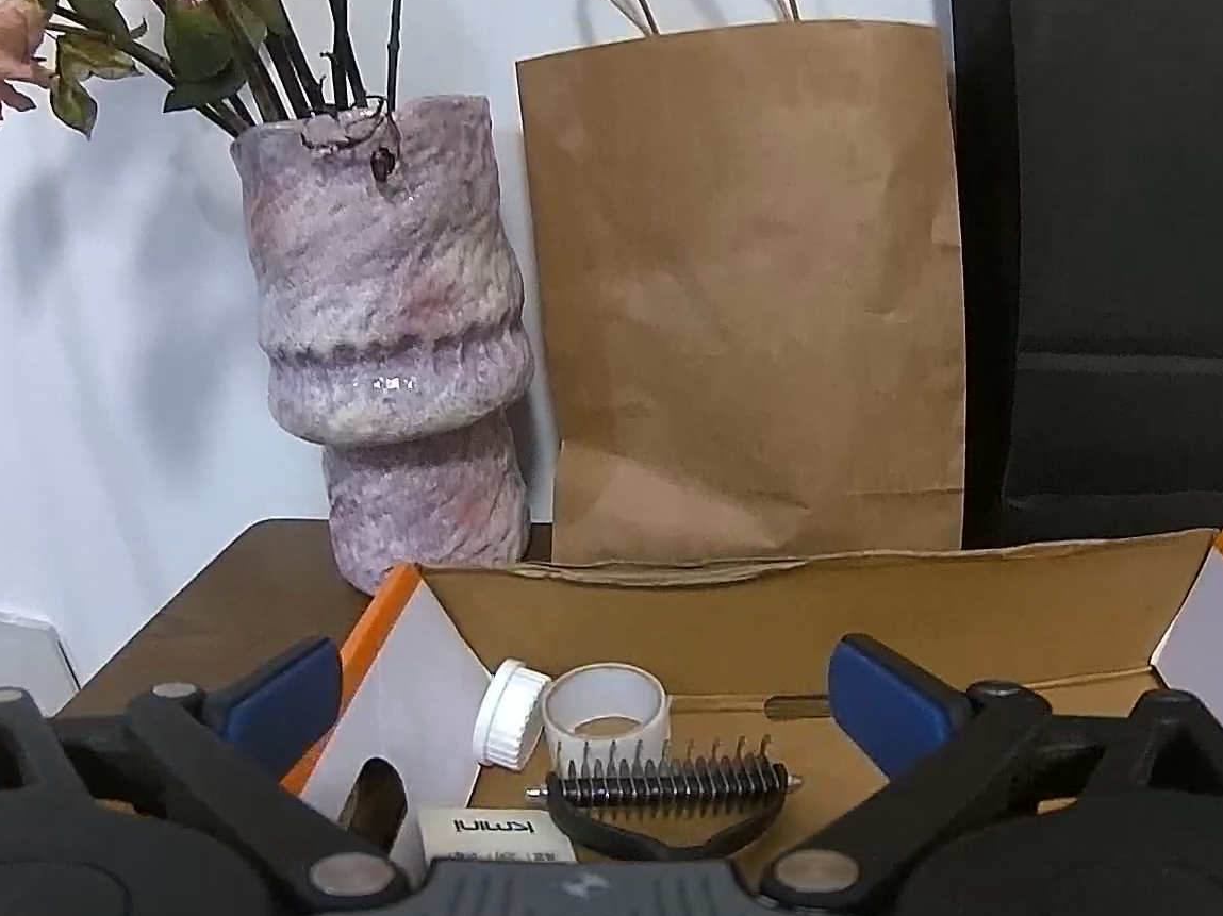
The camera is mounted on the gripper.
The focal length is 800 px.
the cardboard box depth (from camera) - 27.6 cm
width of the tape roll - 4.6 cm
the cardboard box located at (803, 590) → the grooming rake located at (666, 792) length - 8.8 cm
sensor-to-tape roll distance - 28.4 cm
